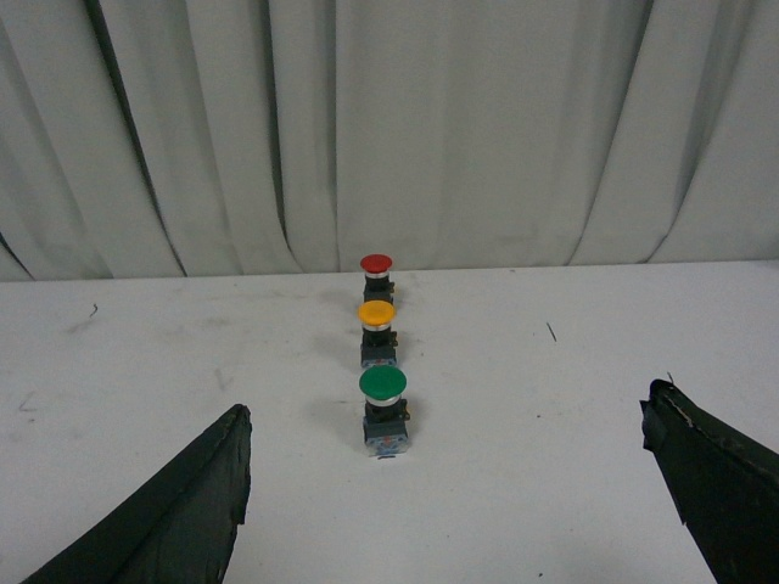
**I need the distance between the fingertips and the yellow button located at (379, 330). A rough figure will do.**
38 cm

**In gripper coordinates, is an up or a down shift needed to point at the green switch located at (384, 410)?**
down

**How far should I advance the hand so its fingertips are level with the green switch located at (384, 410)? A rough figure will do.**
22 cm

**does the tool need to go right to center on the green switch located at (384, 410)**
no

